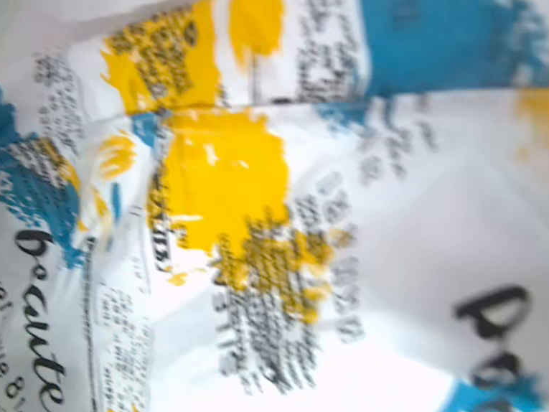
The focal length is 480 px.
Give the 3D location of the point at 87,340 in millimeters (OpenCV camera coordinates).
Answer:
(-85, 58, 215)

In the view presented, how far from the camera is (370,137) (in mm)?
120

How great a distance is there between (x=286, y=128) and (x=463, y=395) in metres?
0.080

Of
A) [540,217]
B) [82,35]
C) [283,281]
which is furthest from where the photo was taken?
[82,35]

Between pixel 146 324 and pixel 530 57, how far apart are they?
154 millimetres

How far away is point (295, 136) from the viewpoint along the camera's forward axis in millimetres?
135

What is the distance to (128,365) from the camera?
0.656 feet

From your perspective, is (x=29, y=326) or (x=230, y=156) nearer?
(x=230, y=156)

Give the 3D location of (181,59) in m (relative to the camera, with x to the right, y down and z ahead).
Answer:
(-0.030, -0.043, 0.161)

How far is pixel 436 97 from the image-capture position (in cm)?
10.8

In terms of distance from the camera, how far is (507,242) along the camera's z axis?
10.4 cm

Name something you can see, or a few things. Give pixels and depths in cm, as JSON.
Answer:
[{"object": "printed garment", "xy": [266, 251], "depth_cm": 14.7}]

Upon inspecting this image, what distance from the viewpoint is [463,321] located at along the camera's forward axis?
4.39 inches

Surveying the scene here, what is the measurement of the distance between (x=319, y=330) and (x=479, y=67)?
0.244 ft

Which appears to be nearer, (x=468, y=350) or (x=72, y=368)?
(x=468, y=350)

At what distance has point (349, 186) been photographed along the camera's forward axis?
12.6cm

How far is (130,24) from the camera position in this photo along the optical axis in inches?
7.16

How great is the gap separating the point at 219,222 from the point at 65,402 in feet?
0.412
